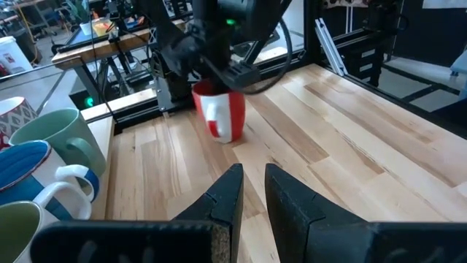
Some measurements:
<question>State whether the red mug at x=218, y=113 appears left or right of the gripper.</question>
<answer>Left</answer>
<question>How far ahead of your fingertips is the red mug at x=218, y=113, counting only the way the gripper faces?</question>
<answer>11.2in</answer>
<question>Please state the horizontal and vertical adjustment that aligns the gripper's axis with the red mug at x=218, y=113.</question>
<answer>Left by 1.5in, then down by 1.9in</answer>
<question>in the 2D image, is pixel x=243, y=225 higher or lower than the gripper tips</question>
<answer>Lower</answer>
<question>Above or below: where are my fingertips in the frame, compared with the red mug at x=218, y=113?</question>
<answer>Below</answer>
